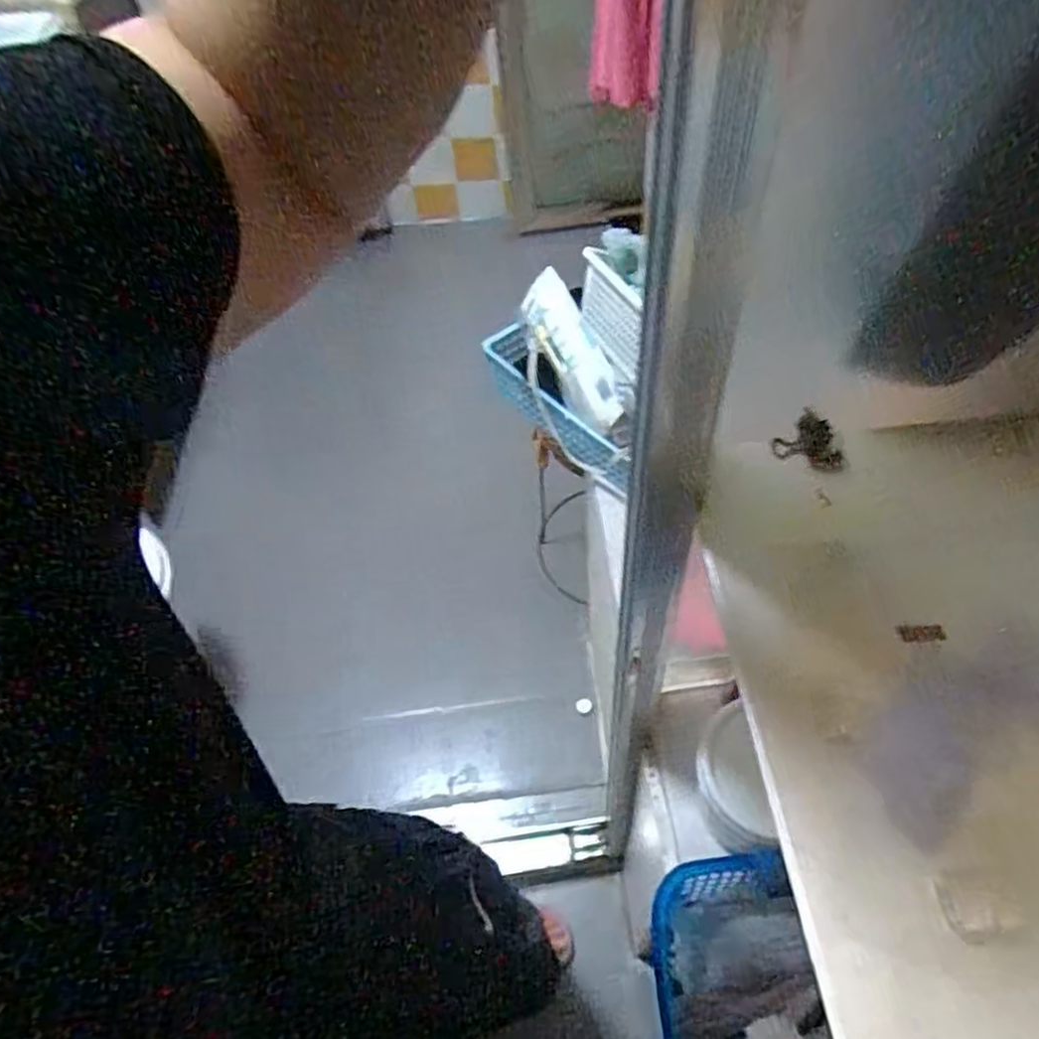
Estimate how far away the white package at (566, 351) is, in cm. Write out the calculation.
Opposite edges: (528, 288), (608, 432)
Actual size ~ 21.6 cm
Size in pixels = sqrt((608 - 528)**2 + (432 - 288)**2) = 165 px
Focal length ~ 700 px
Distance = focal length * actual size / size in pixels = 700 * 21.6 / 165 = 91.6 cm
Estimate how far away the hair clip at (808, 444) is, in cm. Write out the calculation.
Opposite edges: (771, 450), (842, 450)
Actual size ~ 4.5 cm
Size in pixels = 842 - 771 = 71 px
Distance = focal length * actual size / size in pixels = 700 * 4.5 / 71 = 44.4 cm
